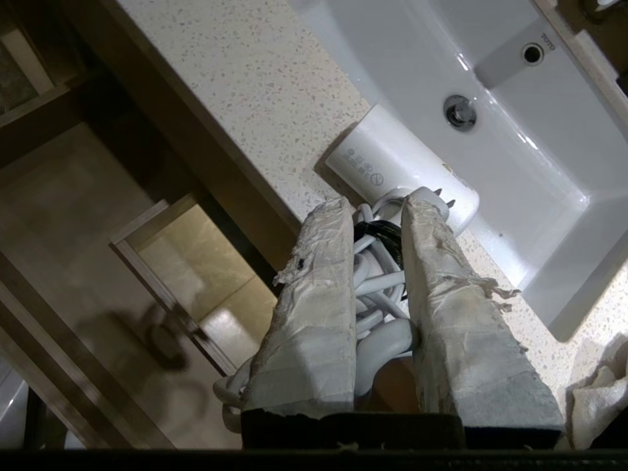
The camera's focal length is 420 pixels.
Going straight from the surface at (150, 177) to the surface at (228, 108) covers 58.4 cm.
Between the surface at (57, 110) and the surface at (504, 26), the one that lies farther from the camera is the surface at (57, 110).
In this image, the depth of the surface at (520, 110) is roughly 61.2 cm.
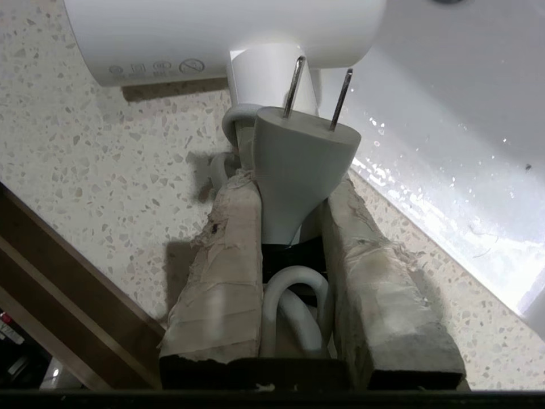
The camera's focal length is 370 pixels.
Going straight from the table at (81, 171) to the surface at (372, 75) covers 26.3 cm.
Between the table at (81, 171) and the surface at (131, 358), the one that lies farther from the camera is the surface at (131, 358).
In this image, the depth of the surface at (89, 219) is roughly 18.7 cm.
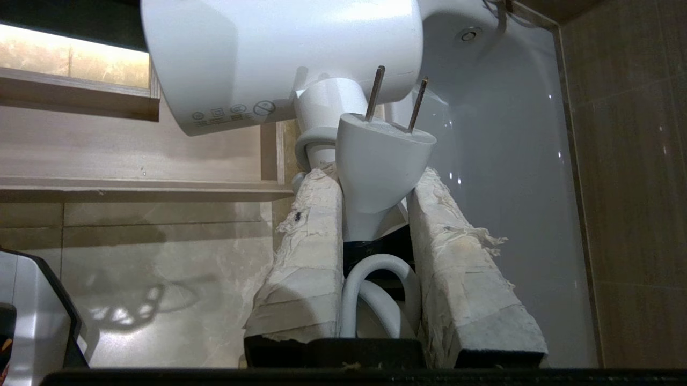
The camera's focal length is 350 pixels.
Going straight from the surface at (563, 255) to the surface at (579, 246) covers 10.3 cm.
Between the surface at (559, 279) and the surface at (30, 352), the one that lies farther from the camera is the surface at (559, 279).
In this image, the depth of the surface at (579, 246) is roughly 108.8 cm.
